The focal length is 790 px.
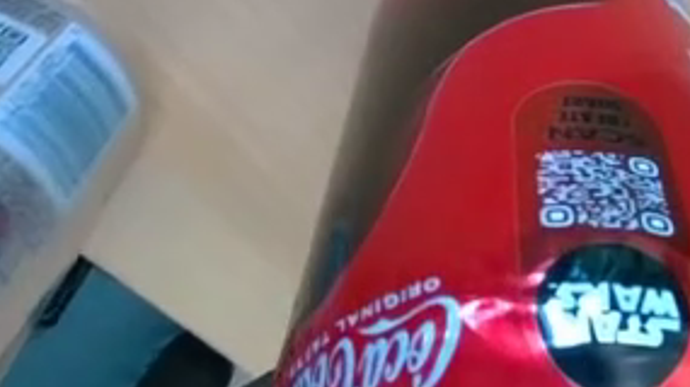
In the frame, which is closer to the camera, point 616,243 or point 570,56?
point 616,243

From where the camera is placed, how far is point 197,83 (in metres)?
0.189

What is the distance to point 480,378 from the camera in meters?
0.067

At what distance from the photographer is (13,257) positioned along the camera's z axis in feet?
0.460

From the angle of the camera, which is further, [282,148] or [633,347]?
[282,148]

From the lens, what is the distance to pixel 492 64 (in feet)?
0.317

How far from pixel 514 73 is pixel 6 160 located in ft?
0.305

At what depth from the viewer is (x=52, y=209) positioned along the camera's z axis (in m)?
0.152

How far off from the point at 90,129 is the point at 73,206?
17 millimetres

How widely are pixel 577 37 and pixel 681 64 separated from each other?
1.4cm

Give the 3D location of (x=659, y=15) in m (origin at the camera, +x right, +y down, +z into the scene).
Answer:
(0.045, -0.025, 0.108)

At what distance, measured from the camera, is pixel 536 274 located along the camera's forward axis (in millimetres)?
70

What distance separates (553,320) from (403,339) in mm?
14

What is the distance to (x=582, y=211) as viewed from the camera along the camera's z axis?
0.074m

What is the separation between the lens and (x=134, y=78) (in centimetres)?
18.7

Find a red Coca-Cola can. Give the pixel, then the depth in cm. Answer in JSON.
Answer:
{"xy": [577, 310], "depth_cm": 6.7}

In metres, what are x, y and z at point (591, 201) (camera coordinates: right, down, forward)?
(0.024, 0.001, 0.075)

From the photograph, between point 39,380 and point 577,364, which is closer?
point 577,364
